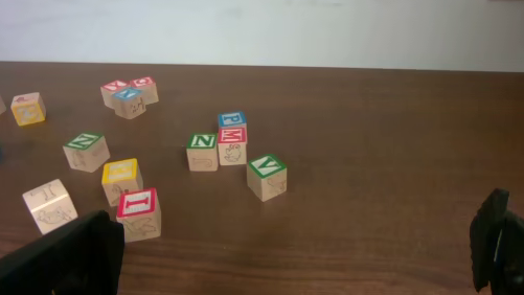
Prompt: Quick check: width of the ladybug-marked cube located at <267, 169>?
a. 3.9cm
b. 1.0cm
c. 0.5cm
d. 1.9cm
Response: a. 3.9cm

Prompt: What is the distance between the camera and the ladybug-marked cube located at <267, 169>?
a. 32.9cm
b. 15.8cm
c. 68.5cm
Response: a. 32.9cm

